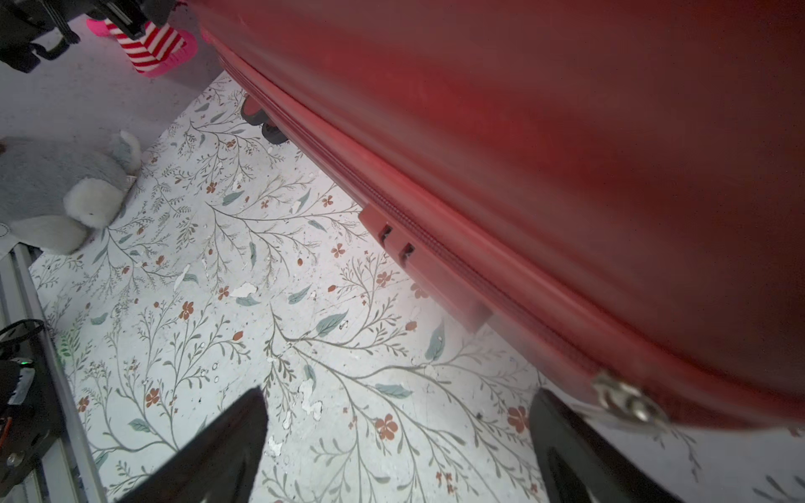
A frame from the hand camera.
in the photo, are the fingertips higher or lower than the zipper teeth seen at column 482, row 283 lower
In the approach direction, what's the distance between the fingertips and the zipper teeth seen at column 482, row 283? around 2.2 centimetres
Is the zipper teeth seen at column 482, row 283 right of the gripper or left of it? right
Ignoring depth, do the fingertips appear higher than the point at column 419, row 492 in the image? yes
